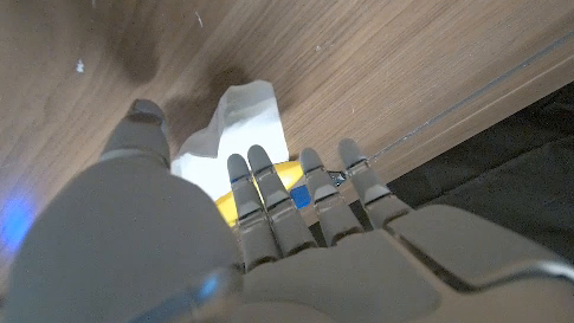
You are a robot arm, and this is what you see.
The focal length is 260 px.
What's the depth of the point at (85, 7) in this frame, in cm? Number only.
10.6
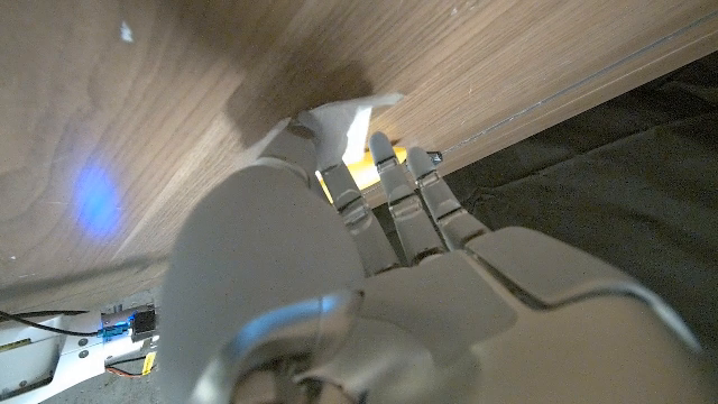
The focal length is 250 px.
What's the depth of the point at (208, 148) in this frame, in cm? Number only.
15.7
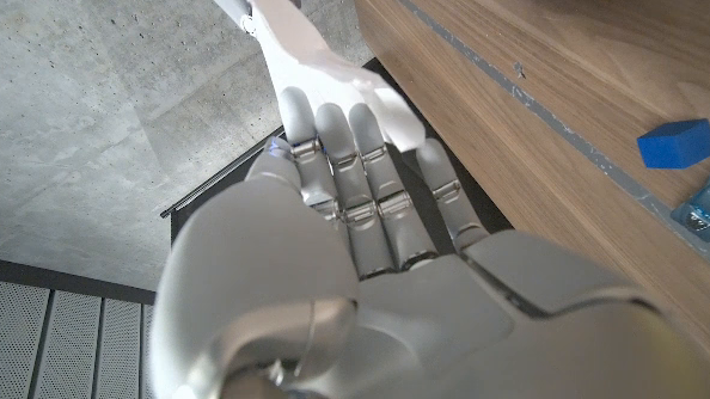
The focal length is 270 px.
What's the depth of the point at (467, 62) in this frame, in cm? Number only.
44.3
